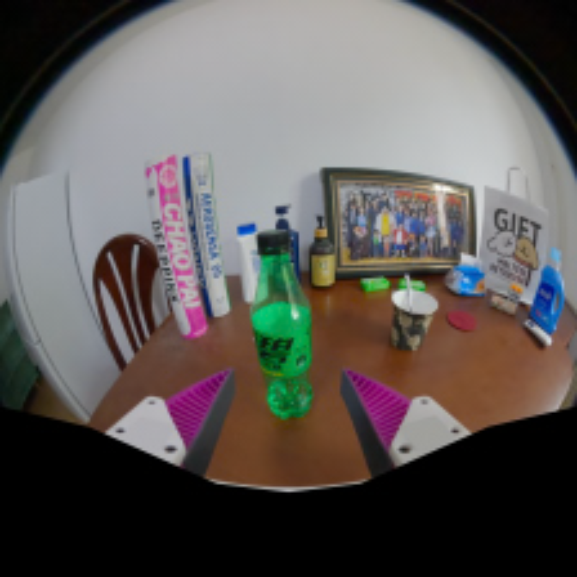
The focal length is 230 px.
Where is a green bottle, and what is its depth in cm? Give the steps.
Position in the image: (279, 310)
Opposite edges: (253, 329), (311, 318)
Size in pixels = √((311 − 253)² + (329 − 318)²) = 59 px
True size ≈ 6.0 cm
Distance from the camera = focal length × true size / size in pixels = 230 × 6.0 / 59 = 23.4 cm
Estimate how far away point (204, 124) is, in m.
0.59
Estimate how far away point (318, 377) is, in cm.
35.4
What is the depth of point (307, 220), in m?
0.73
